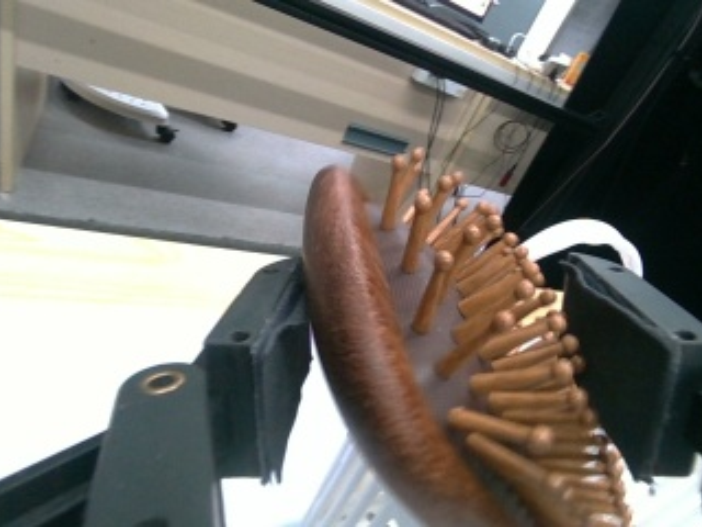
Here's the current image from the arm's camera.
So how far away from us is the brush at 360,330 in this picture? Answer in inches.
2.8 in.
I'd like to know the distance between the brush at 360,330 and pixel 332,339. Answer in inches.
0.2 in.
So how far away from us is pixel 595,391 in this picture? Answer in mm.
82 mm.
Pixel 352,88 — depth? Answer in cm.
130.8 cm.
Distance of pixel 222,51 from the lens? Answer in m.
1.164 m.
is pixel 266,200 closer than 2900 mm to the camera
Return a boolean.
True
